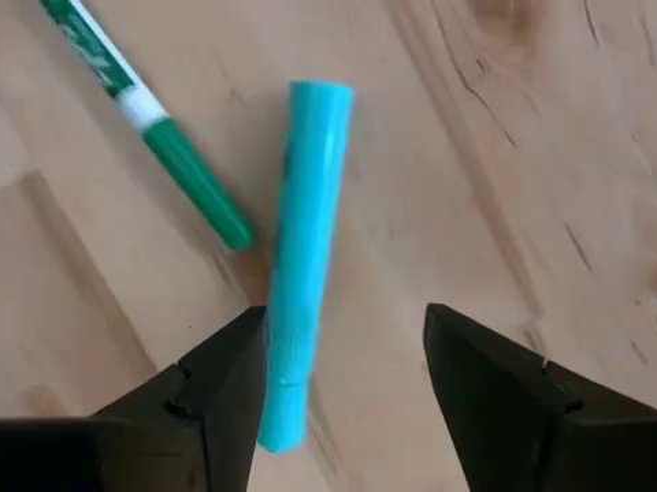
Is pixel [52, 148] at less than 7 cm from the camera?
No

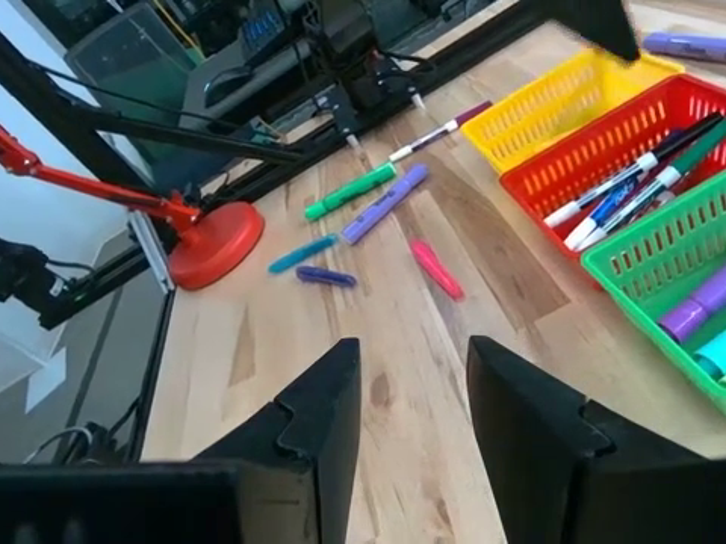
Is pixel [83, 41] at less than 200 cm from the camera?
No

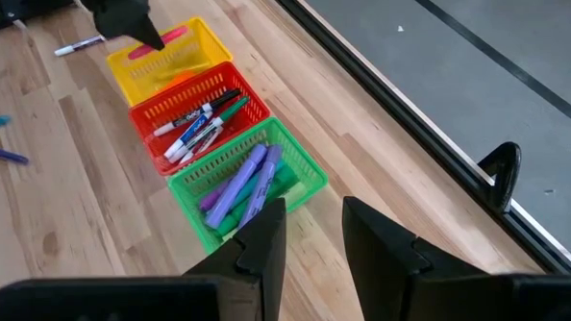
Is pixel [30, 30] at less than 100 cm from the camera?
Yes

